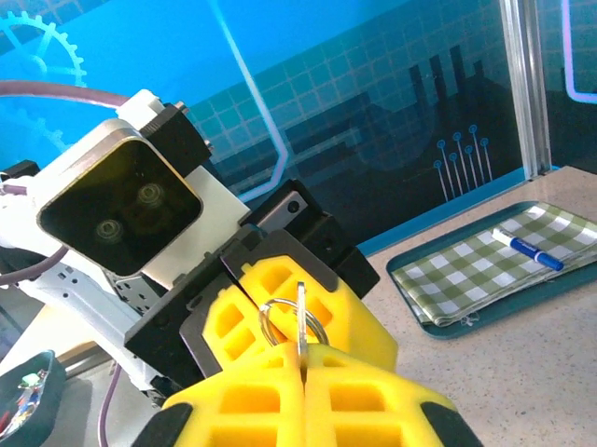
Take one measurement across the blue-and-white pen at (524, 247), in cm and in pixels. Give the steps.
True size ≈ 12.7 cm
Edge pixels: (492, 230), (562, 268)
Size in the image = √((562 - 492)² + (268 - 230)²) = 80 px
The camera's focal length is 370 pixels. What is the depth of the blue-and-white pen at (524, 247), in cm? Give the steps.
Distance = focal length · true size / size in the image = 370 · 12.7 / 80 = 58.7 cm
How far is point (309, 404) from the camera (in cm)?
6.3
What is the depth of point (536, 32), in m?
0.669
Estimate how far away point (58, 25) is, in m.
0.574
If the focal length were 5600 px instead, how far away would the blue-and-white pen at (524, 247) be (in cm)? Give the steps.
Distance = focal length · true size / size in the image = 5600 · 12.7 / 80 = 889.0 cm
